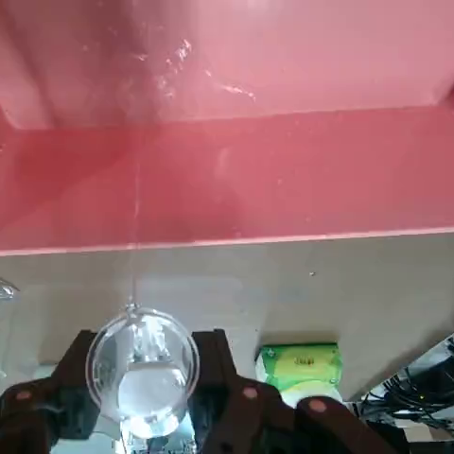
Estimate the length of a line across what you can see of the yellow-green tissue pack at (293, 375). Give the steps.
Actual size ≈ 14.0 cm
Edges: (256, 377), (340, 374)
Apparent size = sqrt((340 - 256)^2 + (377 - 374)^2) = 84 px
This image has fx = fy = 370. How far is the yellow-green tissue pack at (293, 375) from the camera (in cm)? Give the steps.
Depth = focal length * actual size / apparent size = 370 * 14.0 / 84 = 61.7 cm
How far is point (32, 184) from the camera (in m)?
0.228
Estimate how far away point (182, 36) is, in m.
0.207
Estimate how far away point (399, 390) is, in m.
0.868
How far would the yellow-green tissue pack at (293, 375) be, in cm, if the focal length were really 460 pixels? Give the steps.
Depth = focal length * actual size / apparent size = 460 * 14.0 / 84 = 76.7 cm
